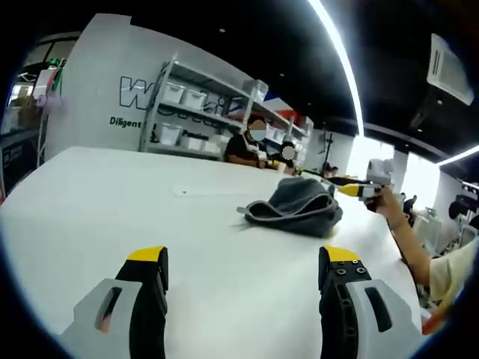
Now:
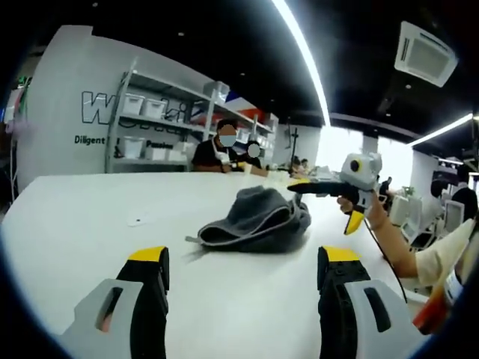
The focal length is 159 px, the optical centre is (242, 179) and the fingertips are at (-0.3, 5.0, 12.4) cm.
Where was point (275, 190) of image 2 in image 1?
[315, 180]
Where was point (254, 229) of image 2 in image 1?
[297, 211]
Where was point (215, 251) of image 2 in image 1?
[259, 226]
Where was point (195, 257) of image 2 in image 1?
[241, 229]
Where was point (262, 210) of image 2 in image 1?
[304, 195]
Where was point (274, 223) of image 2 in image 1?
[314, 207]
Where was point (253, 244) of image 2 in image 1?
[294, 225]
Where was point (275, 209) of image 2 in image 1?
[317, 194]
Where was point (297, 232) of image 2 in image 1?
[332, 221]
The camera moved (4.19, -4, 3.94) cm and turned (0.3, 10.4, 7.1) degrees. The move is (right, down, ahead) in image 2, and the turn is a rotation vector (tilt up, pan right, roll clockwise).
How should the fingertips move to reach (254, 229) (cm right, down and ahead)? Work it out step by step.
Match in image 1: (297, 211)
Lens distortion: small
With the camera's turn undone = (297, 211) rotated by (-0.3, -10.4, -7.1) degrees = (270, 205)
Disparity in y = 205 - 229 = -24 px
Pixels from centre = 205 - 179 = 26 px
Depth = (focal length · move down - pixels from centre · move ahead) / disparity = (159 · (-4) - 26 · 3.94) / (-24) = (-636 - 102.44) / (-24) = -738.44 / (-24) = 30.8 cm
Right of the camera ≈ 2.5 cm
Down from the camera ≈ 10.3 cm
Offset = (right, down, depth) - fingertips = (2.5, 10.3, 30.8) - (-0.3, 5.0, 12.4) = (2.8, 5.3, 18.4) cm
Would closing now pinch that exact spot? no
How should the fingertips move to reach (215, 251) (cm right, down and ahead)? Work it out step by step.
Match in image 1: (259, 226)
Lens distortion: too large to triangulate
Estimated depth ≈ 27.8 cm
Right of the camera ≈ -5.2 cm
Down from the camera ≈ 13.9 cm
Offset = (right, down, depth) - fingertips = (-5.2, 13.9, 27.8) - (-0.3, 5.0, 12.4) = (-4.9, 8.9, 15.4) cm
Would closing now pinch that exact spot? no
